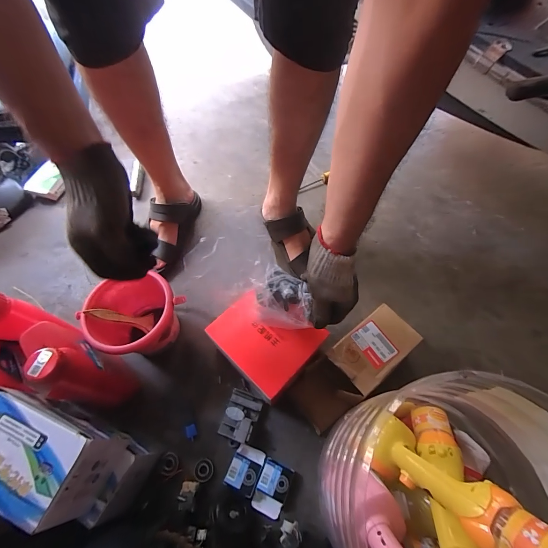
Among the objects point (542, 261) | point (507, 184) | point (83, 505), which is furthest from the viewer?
point (507, 184)

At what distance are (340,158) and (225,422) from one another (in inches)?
17.78

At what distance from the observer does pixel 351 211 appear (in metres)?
0.313

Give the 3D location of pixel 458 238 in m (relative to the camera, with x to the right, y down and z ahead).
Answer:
(0.456, -0.088, 0.711)

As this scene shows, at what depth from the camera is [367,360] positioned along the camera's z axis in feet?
1.570

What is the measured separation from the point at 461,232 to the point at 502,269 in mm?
123

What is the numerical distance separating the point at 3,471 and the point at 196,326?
34.1 centimetres

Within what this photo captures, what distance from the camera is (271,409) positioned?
0.520m

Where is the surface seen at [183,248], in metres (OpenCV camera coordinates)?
(-0.218, -0.063, 0.695)

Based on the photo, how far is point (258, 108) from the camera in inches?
40.70

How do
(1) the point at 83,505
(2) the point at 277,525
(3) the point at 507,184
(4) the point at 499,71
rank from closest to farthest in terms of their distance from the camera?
(1) the point at 83,505 → (2) the point at 277,525 → (4) the point at 499,71 → (3) the point at 507,184

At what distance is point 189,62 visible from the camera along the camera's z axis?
38.61 inches

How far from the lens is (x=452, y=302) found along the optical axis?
2.071ft

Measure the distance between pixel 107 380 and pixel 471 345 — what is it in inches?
26.07

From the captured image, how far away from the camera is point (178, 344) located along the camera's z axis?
580 millimetres

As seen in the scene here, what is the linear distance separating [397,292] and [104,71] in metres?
0.654

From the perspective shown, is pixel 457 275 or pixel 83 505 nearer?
pixel 83 505

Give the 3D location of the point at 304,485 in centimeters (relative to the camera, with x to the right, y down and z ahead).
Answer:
(4.9, 33.9, 46.3)

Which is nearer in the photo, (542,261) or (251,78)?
(542,261)

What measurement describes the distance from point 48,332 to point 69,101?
0.301 metres

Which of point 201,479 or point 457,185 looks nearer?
point 201,479

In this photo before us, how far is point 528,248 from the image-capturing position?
0.687 m

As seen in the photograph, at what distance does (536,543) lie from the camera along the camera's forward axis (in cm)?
23.7
